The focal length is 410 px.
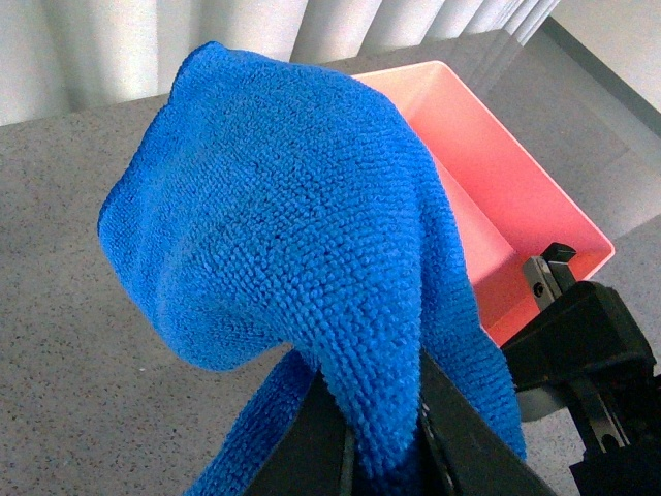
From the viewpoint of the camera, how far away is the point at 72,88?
46.2cm

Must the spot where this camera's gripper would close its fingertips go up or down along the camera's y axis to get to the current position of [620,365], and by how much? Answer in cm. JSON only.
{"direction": "down", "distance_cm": 2.1}

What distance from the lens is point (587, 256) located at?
476 mm

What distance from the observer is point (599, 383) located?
0.165m

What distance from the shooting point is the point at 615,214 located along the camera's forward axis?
70.5 centimetres

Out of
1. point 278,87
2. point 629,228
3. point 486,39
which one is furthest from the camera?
point 486,39

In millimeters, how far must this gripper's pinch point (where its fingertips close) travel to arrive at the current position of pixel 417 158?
49

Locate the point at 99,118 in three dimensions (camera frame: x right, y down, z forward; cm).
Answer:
(-25.9, -15.2, 45.9)

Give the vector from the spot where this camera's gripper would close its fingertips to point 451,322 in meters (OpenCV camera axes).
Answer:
(0.023, -0.003, 0.006)

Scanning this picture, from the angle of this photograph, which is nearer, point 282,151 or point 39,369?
point 282,151

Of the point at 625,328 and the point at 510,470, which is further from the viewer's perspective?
the point at 625,328

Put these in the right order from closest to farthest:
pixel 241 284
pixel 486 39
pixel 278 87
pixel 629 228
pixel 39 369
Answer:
pixel 241 284 → pixel 278 87 → pixel 39 369 → pixel 629 228 → pixel 486 39

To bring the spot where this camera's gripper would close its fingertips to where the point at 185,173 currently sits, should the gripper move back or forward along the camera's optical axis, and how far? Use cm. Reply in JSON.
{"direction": "forward", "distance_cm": 2.6}

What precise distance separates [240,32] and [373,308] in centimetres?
54.8

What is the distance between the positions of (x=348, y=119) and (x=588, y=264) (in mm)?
452

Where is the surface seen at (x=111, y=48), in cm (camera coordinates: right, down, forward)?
(-23.0, -21.6, 42.8)

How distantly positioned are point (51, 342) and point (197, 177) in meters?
0.291

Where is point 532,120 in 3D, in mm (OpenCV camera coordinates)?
(391, -258, 790)

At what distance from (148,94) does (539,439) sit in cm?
58.5

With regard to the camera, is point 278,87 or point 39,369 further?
point 39,369

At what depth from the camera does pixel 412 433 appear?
0.067m

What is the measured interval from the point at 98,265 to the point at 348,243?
36.2cm

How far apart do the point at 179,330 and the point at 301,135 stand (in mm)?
70

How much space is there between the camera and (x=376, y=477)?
6.6 centimetres

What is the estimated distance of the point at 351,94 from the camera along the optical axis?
11.4cm

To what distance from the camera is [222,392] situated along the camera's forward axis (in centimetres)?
35.1

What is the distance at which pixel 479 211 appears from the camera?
577 mm
